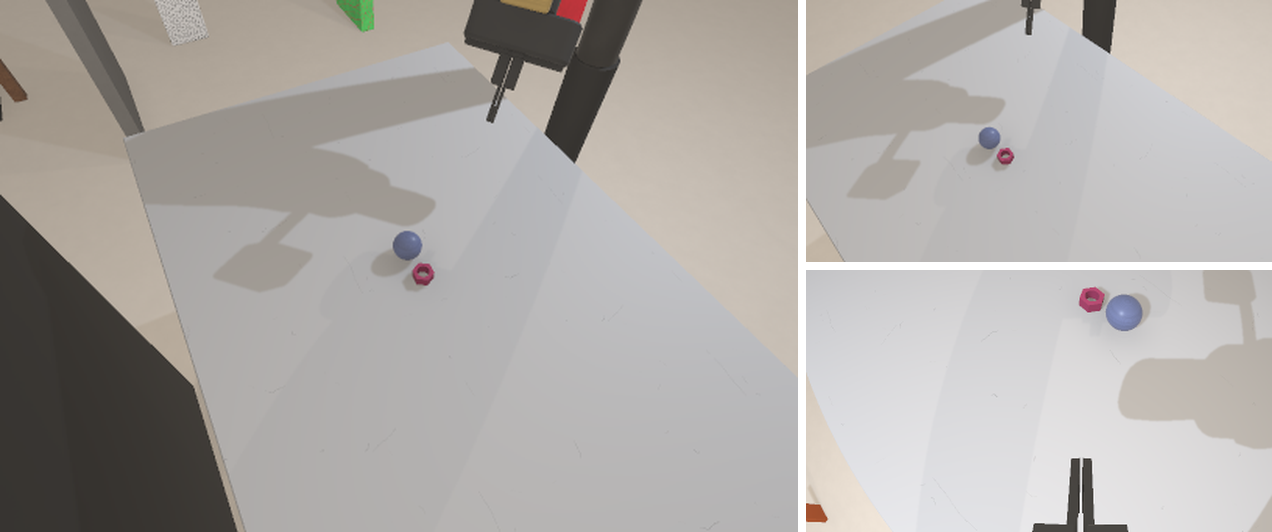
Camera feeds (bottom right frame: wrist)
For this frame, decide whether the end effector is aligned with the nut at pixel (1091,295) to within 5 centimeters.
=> no
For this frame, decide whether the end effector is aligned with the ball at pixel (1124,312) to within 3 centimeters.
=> no
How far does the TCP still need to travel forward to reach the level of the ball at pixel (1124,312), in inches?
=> ~6.5 inches
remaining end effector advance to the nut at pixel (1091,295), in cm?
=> ~21.9 centimeters
